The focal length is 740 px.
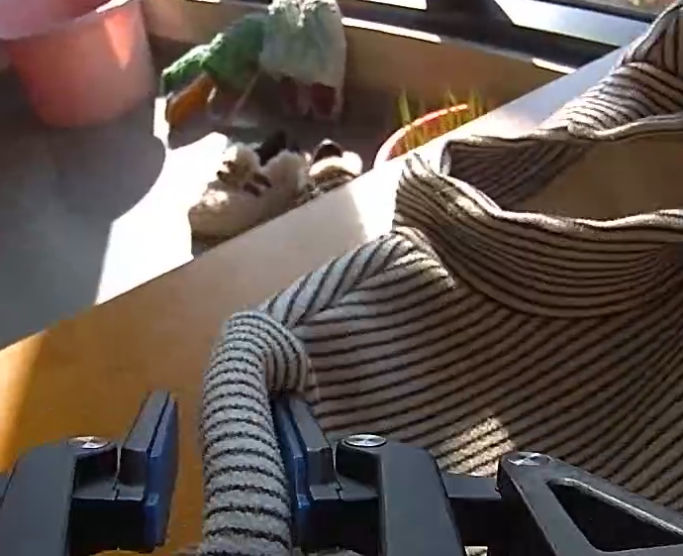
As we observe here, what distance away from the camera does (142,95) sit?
174.2cm

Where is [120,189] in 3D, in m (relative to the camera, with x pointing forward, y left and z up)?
(1.445, 0.446, 0.178)

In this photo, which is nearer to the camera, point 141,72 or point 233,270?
point 233,270

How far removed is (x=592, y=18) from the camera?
106.8 cm

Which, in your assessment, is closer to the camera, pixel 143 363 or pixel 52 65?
pixel 143 363

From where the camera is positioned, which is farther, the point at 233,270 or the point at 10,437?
the point at 233,270

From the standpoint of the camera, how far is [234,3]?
1.614 metres

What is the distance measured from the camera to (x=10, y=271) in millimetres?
1294

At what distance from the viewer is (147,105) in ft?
5.639

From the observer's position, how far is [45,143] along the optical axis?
1.687 m

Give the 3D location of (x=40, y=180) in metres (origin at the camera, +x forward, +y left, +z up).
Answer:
(1.550, 0.671, 0.215)

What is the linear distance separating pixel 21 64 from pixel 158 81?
14.09 inches

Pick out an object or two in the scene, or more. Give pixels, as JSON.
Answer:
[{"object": "beige black-striped knit sweater", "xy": [664, 309]}]

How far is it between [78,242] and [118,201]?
13.2 centimetres

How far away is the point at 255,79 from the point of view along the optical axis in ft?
4.955

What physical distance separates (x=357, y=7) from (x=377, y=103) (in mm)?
192

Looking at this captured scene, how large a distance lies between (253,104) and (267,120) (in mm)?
57

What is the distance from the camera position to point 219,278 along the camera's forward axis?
10.55 inches
